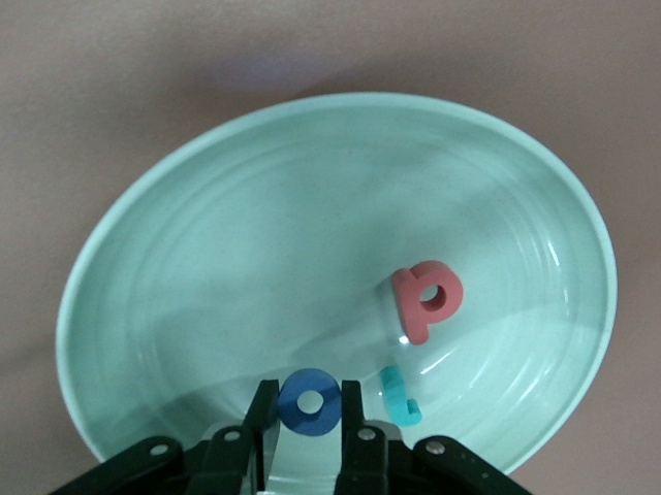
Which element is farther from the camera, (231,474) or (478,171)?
(478,171)

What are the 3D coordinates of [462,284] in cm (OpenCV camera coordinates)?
(5.1, 1.3, 15.9)

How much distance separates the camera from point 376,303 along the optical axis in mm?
159

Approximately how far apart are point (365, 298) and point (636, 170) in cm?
11.8

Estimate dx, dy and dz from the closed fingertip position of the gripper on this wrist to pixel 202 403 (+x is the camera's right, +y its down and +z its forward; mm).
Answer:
(-44, 1, 2)

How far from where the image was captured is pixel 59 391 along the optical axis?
0.528 feet

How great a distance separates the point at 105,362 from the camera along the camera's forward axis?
5.41 inches

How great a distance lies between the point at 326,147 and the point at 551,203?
0.076 m

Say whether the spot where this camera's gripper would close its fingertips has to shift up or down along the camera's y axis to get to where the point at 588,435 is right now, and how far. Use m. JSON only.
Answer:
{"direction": "down", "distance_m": 0.042}

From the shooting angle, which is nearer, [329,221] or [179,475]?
[179,475]

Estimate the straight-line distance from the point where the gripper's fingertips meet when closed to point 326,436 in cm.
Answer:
3.3

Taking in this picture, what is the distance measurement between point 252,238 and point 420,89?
75mm

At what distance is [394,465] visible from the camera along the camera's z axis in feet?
0.358

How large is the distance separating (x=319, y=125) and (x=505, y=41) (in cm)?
6.9

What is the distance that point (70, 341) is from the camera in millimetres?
123

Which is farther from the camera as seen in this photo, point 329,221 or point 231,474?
point 329,221

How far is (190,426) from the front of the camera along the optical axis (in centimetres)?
16.6

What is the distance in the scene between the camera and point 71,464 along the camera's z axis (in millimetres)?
179

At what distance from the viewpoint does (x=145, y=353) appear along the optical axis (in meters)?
0.148

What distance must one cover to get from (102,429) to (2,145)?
0.099 metres

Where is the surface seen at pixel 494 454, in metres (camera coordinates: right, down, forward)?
(0.074, 0.094, 0.184)

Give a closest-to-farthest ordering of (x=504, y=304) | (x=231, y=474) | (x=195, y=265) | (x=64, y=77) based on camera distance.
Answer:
(x=231, y=474), (x=64, y=77), (x=195, y=265), (x=504, y=304)

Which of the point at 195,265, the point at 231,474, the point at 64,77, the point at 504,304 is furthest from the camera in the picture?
the point at 504,304

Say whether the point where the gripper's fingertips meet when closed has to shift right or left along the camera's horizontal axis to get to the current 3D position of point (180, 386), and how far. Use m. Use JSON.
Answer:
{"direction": "left", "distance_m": 0.051}

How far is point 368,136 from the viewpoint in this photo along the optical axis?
0.393 feet

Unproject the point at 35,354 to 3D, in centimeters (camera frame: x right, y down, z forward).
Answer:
(-11.4, 3.9, 15.2)

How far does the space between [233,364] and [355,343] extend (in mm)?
50
